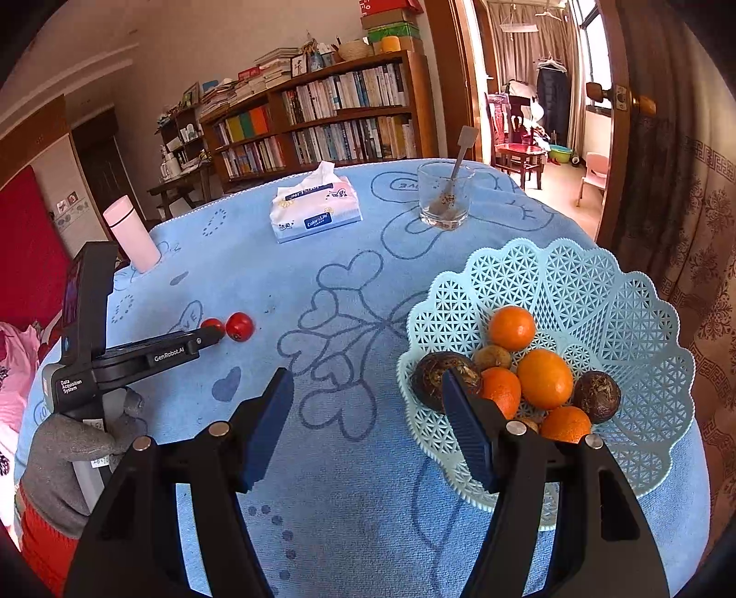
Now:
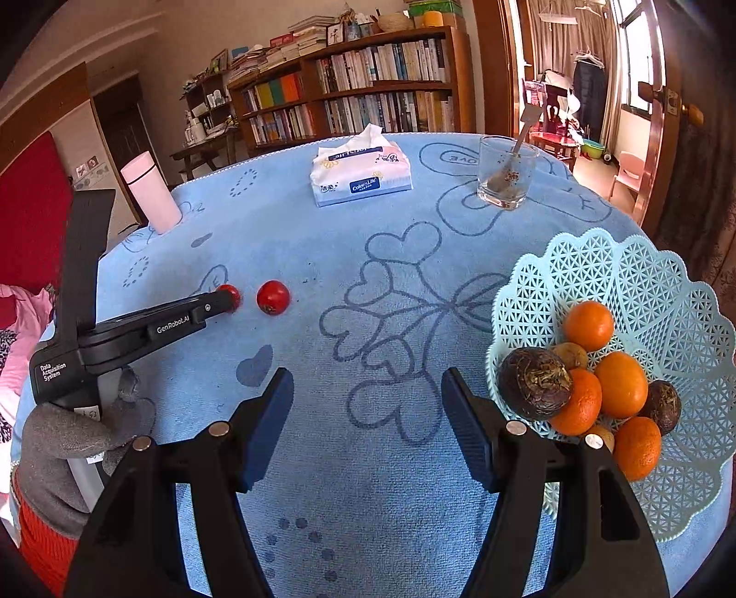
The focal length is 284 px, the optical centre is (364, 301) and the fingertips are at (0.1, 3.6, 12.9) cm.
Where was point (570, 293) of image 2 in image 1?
[496, 301]
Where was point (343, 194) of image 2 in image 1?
[300, 230]
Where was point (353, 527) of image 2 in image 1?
[307, 511]
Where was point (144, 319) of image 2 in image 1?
[145, 348]
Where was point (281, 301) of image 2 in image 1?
[245, 329]
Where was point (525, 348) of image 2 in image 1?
[438, 353]
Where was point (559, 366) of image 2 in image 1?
[460, 365]
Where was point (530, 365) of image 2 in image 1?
[435, 366]
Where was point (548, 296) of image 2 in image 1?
[471, 306]
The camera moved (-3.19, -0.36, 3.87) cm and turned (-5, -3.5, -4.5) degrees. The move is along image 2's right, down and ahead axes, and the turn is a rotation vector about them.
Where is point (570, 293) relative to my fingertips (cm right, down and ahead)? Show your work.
Match in image 1: (496, 301)
Lens distortion: too large to triangulate
Depth by eye ≈ 17.1 cm
Right of the camera ≈ 15.4 cm
Down from the camera ≈ -0.6 cm
From the fingertips = (right, down, depth) - fingertips = (15.4, -0.6, 17.1) - (0.1, 3.6, 12.9) = (15.3, -4.2, 4.2) cm
Between the fingers? no
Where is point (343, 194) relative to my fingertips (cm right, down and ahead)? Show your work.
Match in image 1: (300, 230)
Lens distortion: too large to triangulate
Depth by eye ≈ 33.5 cm
Right of the camera ≈ -2.6 cm
Down from the camera ≈ -13.3 cm
From the fingertips = (right, down, depth) - fingertips = (-2.6, -13.3, 33.5) - (0.1, 3.6, 12.9) = (-2.7, -16.9, 20.6) cm
Between the fingers? no
